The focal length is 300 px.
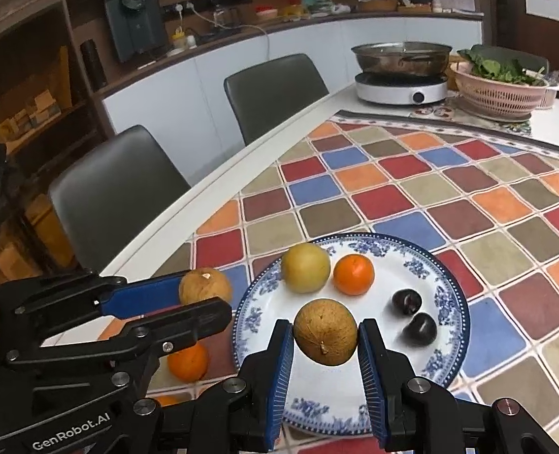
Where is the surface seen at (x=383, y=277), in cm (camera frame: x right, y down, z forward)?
(10.4, 5.1, 28.9)

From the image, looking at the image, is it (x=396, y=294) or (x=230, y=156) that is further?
(x=230, y=156)

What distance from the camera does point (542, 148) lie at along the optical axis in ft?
1.354

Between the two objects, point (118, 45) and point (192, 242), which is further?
point (118, 45)

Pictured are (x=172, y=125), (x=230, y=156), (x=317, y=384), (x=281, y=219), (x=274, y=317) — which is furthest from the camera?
(x=230, y=156)

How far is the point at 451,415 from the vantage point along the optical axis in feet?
0.180

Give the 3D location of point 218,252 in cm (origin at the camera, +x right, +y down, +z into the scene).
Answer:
(-8.1, 3.3, 39.7)

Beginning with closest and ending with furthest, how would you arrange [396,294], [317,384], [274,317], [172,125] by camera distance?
[317,384] → [396,294] → [274,317] → [172,125]

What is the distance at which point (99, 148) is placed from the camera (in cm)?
75.6

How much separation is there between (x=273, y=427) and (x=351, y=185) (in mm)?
407

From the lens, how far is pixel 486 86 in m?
0.466

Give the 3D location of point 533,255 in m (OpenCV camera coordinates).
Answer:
(0.282, 0.028, 0.253)

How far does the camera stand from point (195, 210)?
19.66 inches

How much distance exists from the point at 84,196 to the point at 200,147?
51.8 cm

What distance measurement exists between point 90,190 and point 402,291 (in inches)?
32.34

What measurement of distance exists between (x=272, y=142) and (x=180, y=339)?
0.571 m

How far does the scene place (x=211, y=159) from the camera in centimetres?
118.5

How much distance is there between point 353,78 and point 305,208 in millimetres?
1743

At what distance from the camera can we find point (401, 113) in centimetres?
63.8

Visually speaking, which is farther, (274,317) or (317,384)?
(274,317)

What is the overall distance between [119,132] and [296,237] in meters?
0.797

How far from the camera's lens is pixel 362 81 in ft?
2.273

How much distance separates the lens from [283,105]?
89.9 centimetres
